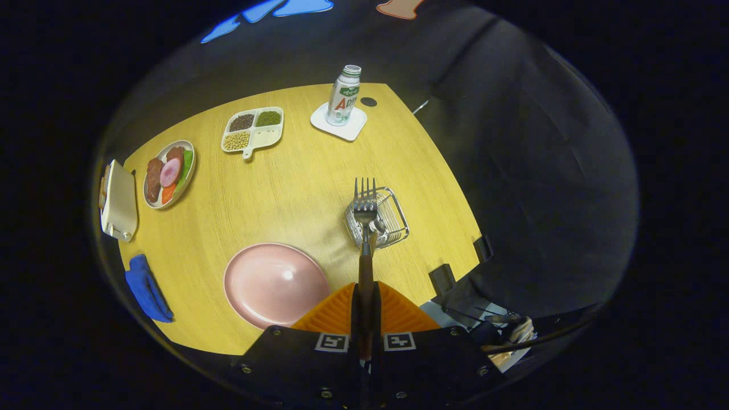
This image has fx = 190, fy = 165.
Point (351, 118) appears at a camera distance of 475 millimetres.
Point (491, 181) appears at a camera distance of 659 millimetres.
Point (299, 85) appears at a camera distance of 478 millimetres.
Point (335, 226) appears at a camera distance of 362 millimetres.
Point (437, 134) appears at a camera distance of 787 millimetres.
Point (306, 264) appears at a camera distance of 305 millimetres.
